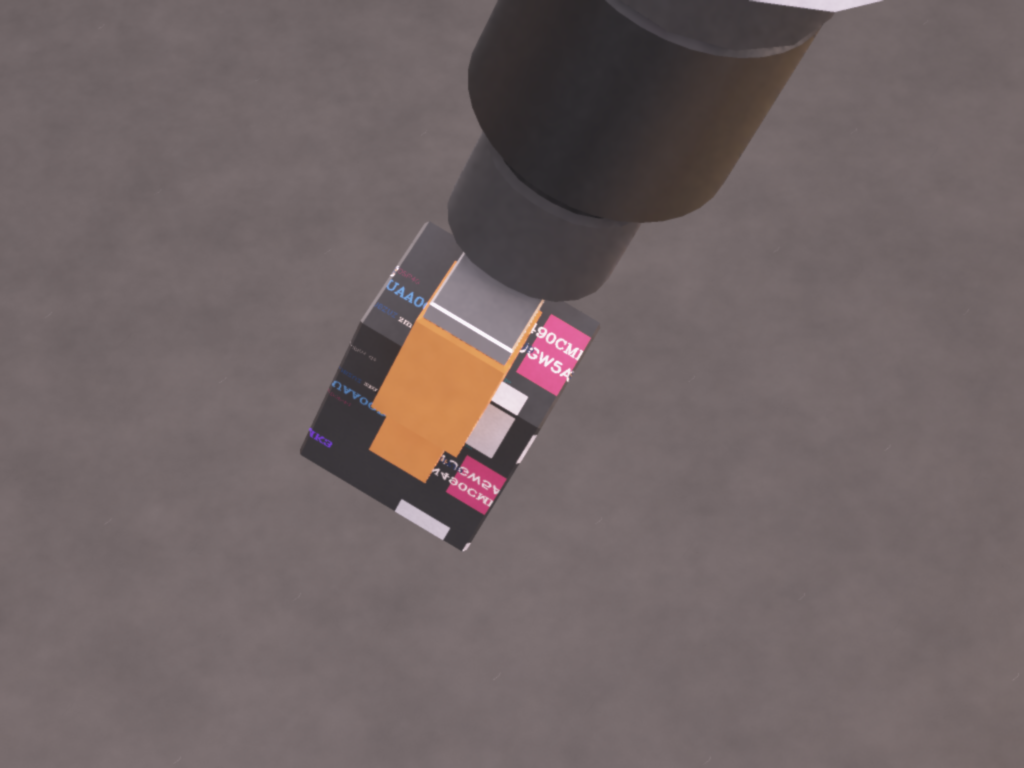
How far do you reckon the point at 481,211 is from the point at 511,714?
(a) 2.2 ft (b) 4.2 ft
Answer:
b
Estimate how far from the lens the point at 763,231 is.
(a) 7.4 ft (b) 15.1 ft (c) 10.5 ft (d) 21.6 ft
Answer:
a
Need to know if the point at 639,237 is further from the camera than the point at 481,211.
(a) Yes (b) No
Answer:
a
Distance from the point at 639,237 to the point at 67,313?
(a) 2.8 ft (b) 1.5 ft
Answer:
b
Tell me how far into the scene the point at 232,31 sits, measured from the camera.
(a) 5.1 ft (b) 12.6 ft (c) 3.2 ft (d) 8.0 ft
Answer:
d
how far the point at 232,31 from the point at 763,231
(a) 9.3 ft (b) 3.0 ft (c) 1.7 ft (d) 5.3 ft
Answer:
c
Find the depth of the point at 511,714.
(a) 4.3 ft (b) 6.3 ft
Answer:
b
